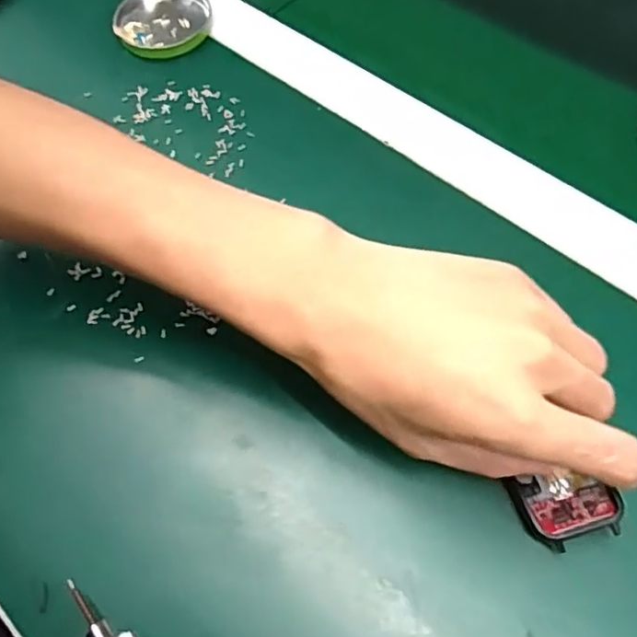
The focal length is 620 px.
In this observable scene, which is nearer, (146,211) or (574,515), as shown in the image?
(146,211)

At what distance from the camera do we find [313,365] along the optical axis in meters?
0.239

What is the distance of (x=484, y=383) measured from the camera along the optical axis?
209mm

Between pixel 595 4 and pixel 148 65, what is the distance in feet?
2.297

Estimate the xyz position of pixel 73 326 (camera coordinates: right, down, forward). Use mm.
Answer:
(-127, 3, 314)

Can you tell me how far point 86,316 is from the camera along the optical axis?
315 mm

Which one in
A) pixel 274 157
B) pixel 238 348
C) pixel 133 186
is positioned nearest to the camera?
pixel 133 186

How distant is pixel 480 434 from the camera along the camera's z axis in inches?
8.32

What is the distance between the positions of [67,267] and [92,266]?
0.044ft

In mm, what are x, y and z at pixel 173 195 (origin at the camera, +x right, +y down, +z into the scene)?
(-57, -49, 237)

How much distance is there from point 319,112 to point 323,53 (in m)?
0.051

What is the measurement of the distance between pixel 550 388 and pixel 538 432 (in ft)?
0.060

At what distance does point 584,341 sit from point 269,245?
0.126m

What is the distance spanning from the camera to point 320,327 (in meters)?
0.229

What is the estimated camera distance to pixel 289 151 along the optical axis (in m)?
0.362

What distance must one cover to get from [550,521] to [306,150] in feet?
0.755

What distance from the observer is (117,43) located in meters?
0.392

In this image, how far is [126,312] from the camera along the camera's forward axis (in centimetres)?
31.4

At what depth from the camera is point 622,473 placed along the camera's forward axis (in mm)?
216

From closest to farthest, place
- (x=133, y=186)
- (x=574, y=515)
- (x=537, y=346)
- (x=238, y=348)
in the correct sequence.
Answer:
(x=537, y=346) → (x=133, y=186) → (x=574, y=515) → (x=238, y=348)

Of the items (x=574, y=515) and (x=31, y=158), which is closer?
(x=31, y=158)

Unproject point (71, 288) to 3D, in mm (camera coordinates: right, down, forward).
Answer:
(-132, -17, 322)

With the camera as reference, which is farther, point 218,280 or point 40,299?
point 40,299
